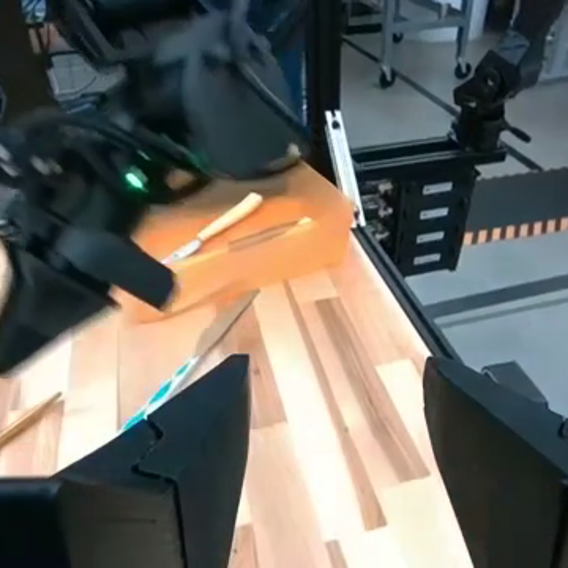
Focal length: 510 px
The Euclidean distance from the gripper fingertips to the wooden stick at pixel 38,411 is 39.1 cm.
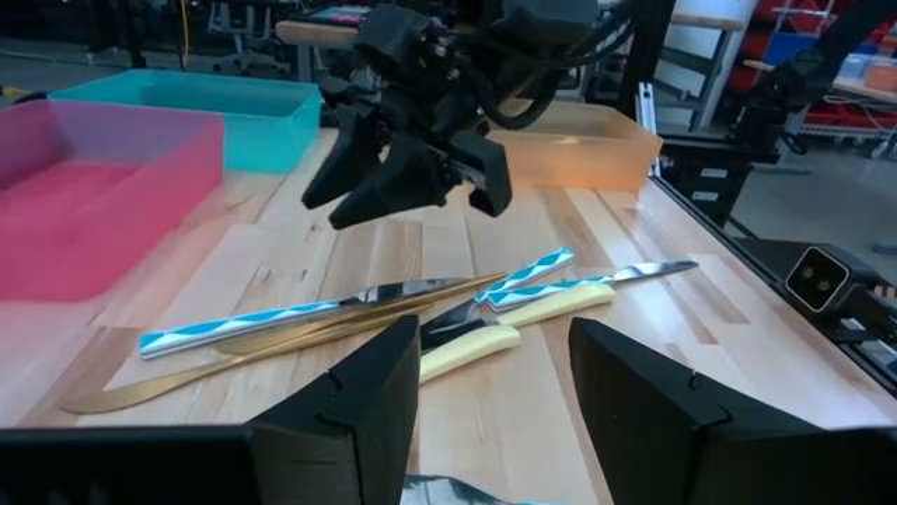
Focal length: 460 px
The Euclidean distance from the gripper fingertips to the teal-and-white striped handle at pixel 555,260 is 29.5 cm.
